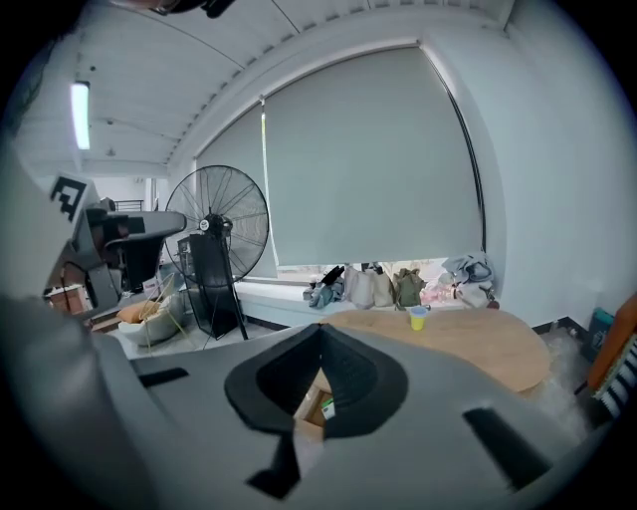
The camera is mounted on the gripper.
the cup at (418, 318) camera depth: 51.8 cm
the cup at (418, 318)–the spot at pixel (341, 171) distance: 108.9 cm
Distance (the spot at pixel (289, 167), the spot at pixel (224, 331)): 177.4 cm
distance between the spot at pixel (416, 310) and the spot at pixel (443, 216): 73.6 cm
